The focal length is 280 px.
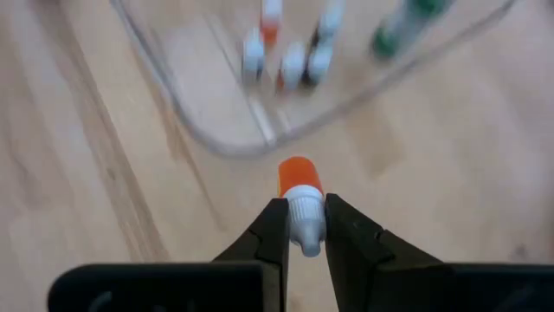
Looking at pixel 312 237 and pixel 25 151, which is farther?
pixel 25 151

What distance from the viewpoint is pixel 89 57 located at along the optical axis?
0.245 metres

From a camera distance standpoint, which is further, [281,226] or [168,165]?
[168,165]

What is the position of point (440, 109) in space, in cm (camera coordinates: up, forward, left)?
(5.1, 30.1, -17.6)

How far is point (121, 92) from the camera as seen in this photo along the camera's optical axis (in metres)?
0.243

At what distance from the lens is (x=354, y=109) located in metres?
0.282

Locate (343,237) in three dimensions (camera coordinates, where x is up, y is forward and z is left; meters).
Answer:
(-0.022, 0.077, -0.018)

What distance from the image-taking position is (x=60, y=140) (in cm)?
22.5

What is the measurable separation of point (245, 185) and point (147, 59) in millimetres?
146

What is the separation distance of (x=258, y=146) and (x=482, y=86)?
270mm

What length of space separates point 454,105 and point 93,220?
36.4cm

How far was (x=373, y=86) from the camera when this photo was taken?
293mm

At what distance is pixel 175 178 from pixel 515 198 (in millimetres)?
342

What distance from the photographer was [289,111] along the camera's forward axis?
26.8 cm

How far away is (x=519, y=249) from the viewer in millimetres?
279

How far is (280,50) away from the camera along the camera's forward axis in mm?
282

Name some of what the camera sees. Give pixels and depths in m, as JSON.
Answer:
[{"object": "tiny food coloring bottle", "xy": [301, 195], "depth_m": 0.105}]
